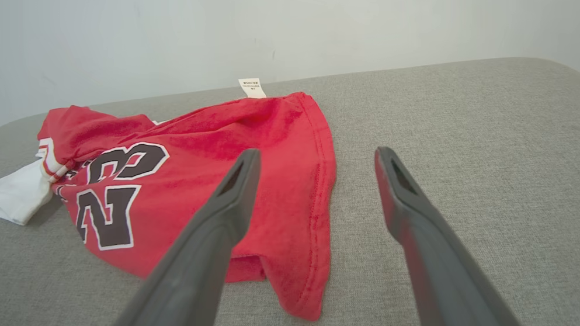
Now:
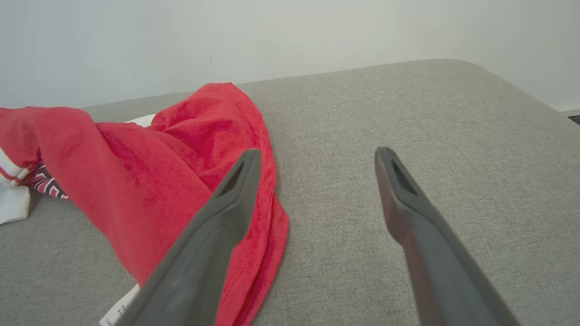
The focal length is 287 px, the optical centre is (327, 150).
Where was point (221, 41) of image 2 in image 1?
[286, 36]
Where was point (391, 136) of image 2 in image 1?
[482, 138]
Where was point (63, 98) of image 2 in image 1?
[137, 88]
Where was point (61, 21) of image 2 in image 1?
[140, 15]
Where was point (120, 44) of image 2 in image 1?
[191, 37]
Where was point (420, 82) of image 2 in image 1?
[504, 81]
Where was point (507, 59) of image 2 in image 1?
out of view
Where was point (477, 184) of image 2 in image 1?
out of view
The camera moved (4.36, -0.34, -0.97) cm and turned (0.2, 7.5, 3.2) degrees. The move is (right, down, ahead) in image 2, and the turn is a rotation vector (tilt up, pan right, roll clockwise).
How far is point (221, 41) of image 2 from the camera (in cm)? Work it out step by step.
Same point in image 1: (286, 36)
Lens distortion: small
With the camera's turn undone = (286, 36) rotated by (-0.2, -7.5, -3.2) degrees = (240, 37)
Shift in x = 240 - 221 = 19 px
Pixels from centre = 240 - 327 = -87 px
Depth = (focal length × move right - pixels from centre × move ahead) / shift = (287 × 4.36 - (-87) × (-0.97)) / 19 = (1251.32 - 84.39) / 19 = 1166.93 / 19 = 61.4 cm
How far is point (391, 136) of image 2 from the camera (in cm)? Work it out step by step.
Same point in image 1: (482, 138)
Lens distortion: small
With the camera's turn undone = (482, 138) rotated by (-0.2, -7.5, -3.2) degrees = (436, 133)
Shift in x = 436 - 391 = 45 px
Pixels from centre = 436 - 327 = 109 px
Depth = (focal length × move right - pixels from centre × move ahead) / shift = (287 × 4.36 - 109 × (-0.97)) / 45 = (1251.32 - (-105.73)) / 45 = 1357.05 / 45 = 30.2 cm
